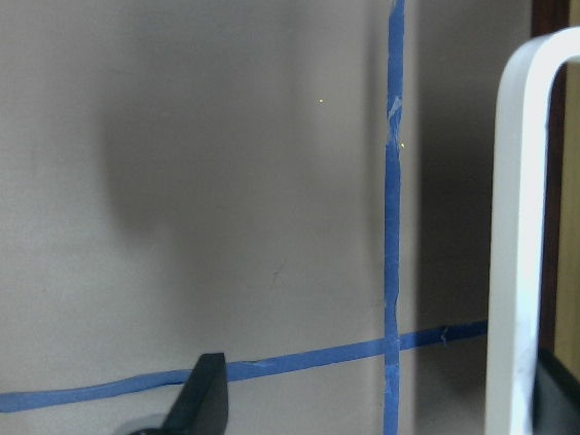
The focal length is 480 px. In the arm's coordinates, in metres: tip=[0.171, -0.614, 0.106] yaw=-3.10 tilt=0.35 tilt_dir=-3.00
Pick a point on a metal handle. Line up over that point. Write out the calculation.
Metal handle: at (513, 230)
Spot straight below the gripper: (285, 279)
Error right in the picture ≈ 0.032 m
Error up in the picture ≈ 0.047 m
Picture right, in the arm's axes = (cos(yaw), sin(yaw)) = (cos(-3.10), sin(-3.10)) = (-0.999, -0.042)
Picture up, in the arm's axes = (-sin(yaw), cos(yaw)) = (0.042, -0.999)
Move = error right * picture right + error up * picture up = 0.032 * (-0.999, -0.042) + 0.047 * (0.042, -0.999) = (-0.030, -0.048) m
Goal = tip + move = (0.171, -0.614) + (-0.030, -0.048) = (0.141, -0.662) m
Length of the move = sqrt((-0.030)^2 + (-0.048)^2) = 0.057 m
Lined up already (within 0.02 m)? 0.057 >= 0.02, so no
